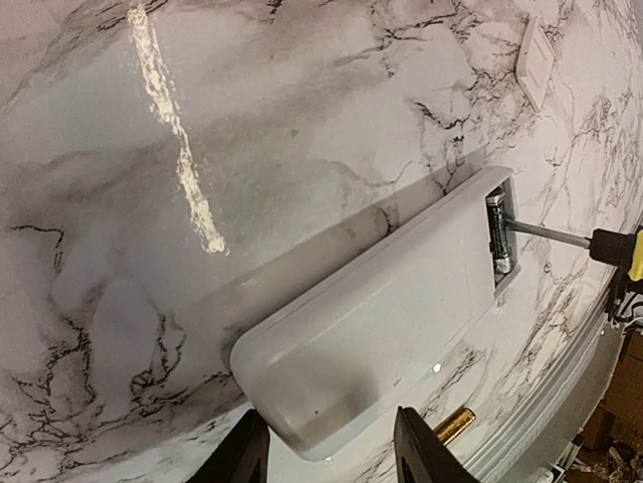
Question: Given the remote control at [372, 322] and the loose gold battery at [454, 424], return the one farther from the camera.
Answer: loose gold battery

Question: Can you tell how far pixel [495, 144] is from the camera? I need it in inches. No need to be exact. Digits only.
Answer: 5

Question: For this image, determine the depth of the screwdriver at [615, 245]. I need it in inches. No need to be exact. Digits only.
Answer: 4

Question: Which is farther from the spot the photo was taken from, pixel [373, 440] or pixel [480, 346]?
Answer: pixel [480, 346]

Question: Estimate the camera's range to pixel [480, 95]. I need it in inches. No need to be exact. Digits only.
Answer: 5

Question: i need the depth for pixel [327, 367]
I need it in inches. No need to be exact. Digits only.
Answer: 3

